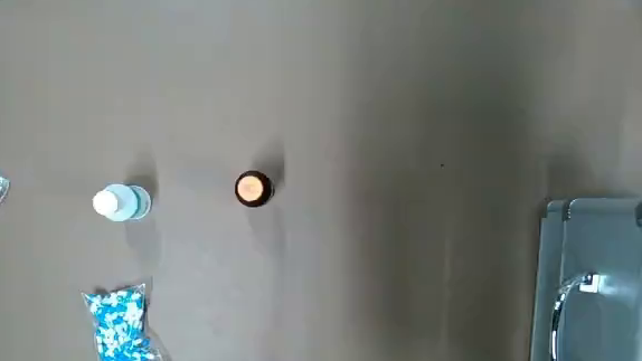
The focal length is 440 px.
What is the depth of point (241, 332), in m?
0.61
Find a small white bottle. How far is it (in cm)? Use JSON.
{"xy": [119, 201], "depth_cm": 51.2}
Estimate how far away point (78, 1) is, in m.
0.57
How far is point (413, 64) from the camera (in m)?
0.57
